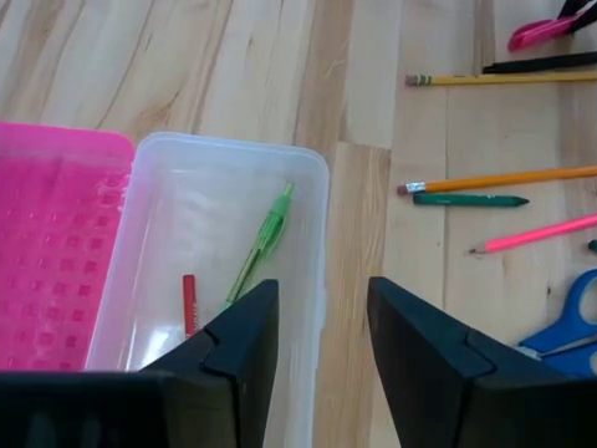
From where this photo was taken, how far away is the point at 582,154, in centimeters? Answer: 33.3 centimeters
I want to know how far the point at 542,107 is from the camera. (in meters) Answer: 0.347 meters
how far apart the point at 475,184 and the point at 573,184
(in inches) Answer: 3.2 inches
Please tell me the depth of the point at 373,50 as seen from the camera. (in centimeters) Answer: 36.0 centimeters
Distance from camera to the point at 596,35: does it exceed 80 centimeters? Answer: Nope
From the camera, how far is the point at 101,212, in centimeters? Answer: 29.0 centimeters
